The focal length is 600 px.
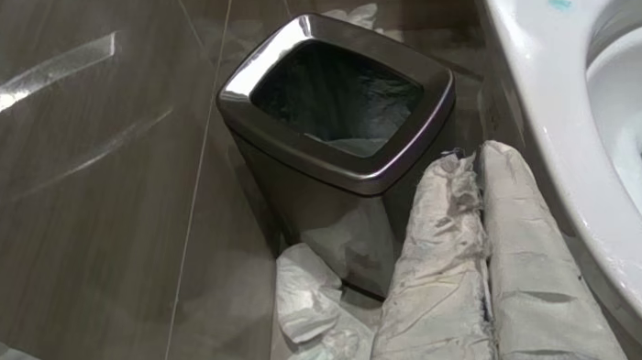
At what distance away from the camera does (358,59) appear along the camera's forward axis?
2.216 feet

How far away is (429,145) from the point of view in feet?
1.952

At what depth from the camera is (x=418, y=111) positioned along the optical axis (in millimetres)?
601

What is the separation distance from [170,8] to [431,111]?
0.873ft

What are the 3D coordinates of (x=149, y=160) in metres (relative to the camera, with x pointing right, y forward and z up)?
(-0.141, 0.531, 0.016)

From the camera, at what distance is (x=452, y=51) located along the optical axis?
3.506 ft

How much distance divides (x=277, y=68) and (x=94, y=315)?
0.348 metres

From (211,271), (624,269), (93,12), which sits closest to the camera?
(624,269)

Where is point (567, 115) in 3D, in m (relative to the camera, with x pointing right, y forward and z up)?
(0.179, 0.414, 0.047)

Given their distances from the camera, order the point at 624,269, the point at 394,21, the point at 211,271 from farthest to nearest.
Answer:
the point at 394,21 > the point at 211,271 > the point at 624,269

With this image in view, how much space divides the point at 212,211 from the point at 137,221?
15.6cm

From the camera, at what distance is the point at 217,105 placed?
2.100ft

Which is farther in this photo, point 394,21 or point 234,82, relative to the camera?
point 394,21

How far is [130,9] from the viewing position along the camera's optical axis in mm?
518

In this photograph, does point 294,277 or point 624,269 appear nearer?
point 624,269

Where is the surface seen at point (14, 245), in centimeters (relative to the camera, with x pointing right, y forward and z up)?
(-17.3, 36.9, -3.8)

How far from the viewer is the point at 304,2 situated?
1059 millimetres

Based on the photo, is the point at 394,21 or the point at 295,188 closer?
the point at 295,188

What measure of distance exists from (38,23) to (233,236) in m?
0.355

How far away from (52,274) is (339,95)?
0.415 meters

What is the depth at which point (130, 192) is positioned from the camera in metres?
0.498

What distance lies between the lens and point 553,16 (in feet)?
1.530

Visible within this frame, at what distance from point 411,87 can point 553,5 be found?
7.90 inches
